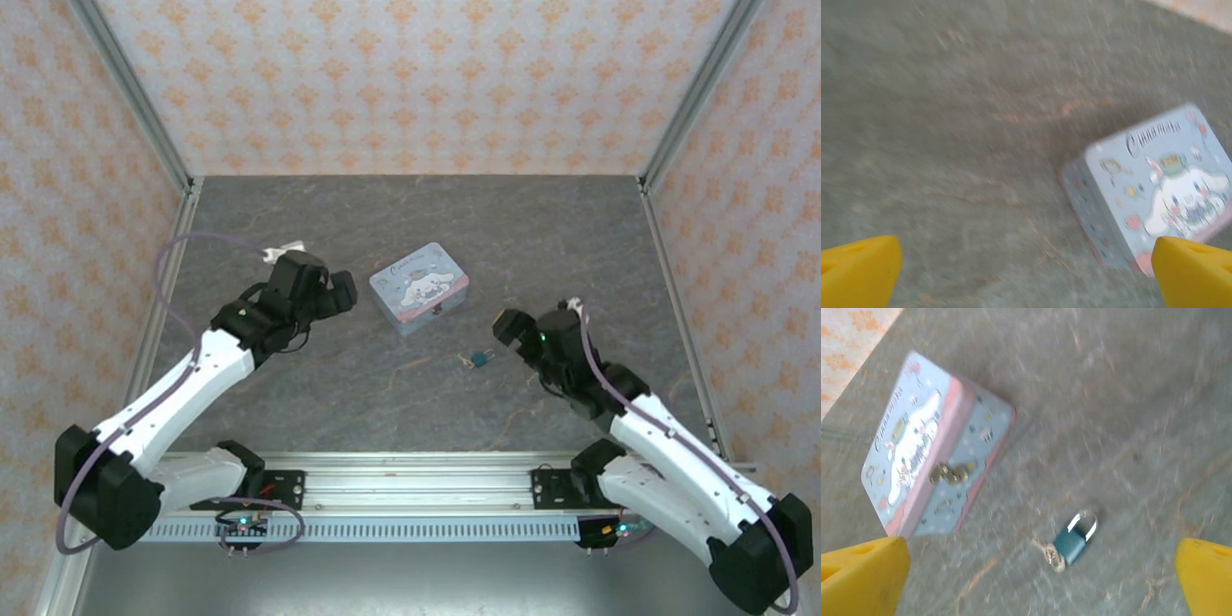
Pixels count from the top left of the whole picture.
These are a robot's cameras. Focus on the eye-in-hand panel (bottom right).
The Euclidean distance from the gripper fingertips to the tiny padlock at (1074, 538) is thirteen centimetres.
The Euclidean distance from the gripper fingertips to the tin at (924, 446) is twenty centimetres.
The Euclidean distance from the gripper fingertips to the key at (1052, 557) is sixteen centimetres.
